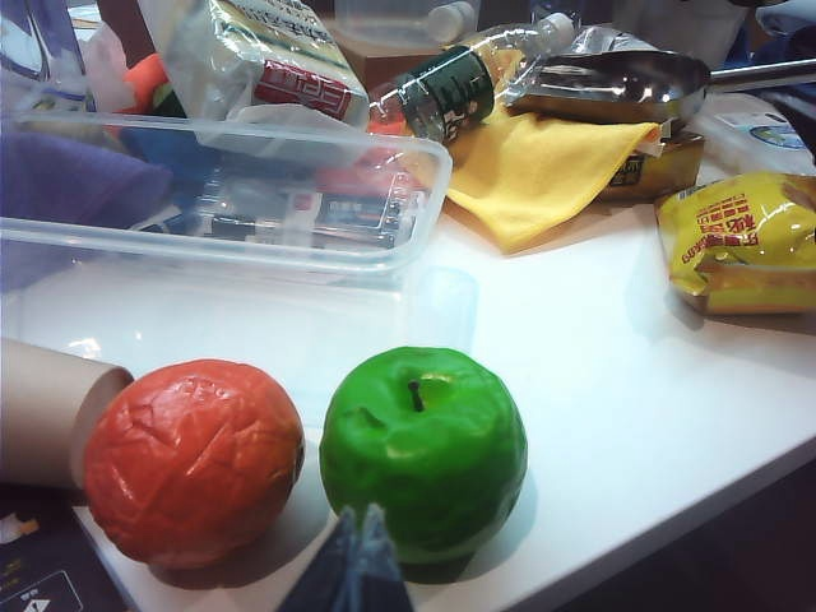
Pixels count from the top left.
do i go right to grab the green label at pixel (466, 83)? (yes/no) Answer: Yes
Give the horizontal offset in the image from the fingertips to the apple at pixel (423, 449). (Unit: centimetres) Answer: That's 1.0 centimetres right.
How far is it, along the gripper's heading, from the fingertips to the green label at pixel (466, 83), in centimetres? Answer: Roughly 42.2 centimetres ahead of the tips.
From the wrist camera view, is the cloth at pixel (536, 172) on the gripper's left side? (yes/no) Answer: No
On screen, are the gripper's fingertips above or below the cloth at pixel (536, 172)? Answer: The gripper's fingertips appear below the cloth at pixel (536, 172) in the frame.
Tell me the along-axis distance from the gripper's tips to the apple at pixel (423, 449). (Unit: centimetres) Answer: It's 7.5 centimetres.
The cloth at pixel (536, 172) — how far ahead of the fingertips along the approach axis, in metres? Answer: Still 0.395 metres.
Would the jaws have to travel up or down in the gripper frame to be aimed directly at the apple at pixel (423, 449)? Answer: Shift down.
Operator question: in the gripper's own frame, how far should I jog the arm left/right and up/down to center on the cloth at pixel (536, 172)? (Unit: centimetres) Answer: Move 9.9 centimetres right and 5.1 centimetres down.
